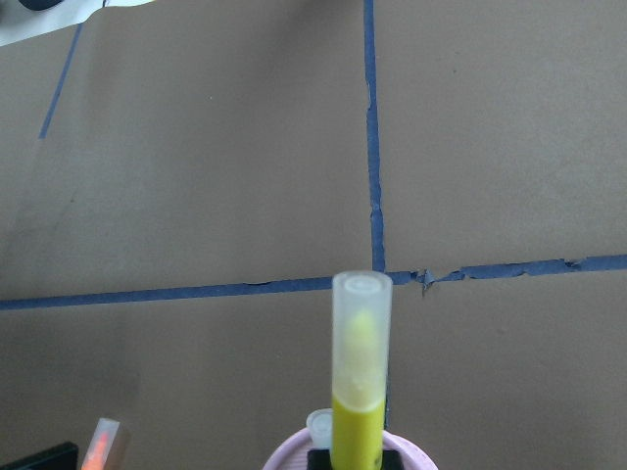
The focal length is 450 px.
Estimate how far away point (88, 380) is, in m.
0.384
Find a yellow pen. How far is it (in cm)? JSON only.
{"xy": [362, 293], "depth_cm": 14.4}
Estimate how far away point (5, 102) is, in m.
0.599
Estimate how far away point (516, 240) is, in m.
0.320
